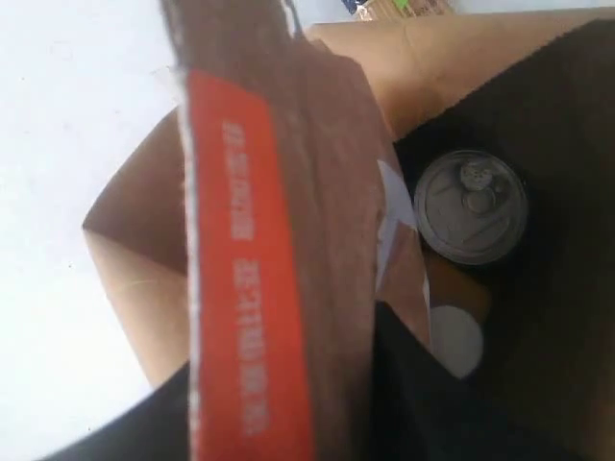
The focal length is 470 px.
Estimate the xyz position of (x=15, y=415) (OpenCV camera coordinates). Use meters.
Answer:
(-0.222, 0.158, 0.364)

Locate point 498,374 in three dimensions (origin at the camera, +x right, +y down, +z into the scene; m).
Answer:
(0.098, 0.084, 0.243)

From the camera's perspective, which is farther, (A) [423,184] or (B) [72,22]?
(B) [72,22]

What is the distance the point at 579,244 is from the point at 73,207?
0.361 metres

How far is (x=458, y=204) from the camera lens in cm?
27.9

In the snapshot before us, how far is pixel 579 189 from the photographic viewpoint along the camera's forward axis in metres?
0.255

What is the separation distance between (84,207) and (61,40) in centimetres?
14.6

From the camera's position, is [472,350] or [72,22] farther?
[72,22]

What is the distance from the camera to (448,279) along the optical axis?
0.877 ft

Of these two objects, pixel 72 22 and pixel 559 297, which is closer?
pixel 559 297

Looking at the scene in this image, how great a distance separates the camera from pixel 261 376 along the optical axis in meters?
0.061

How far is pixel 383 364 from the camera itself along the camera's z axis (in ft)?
0.300

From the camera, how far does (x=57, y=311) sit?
0.377 meters

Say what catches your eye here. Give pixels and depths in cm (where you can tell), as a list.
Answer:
- white cap (454,339): 23.9 cm
- silver-lidded clear can (470,207)

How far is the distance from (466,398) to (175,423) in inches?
1.75

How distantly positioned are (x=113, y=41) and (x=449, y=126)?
11.53 inches

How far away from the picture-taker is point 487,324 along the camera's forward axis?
0.872 feet

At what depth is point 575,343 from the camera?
22.2cm
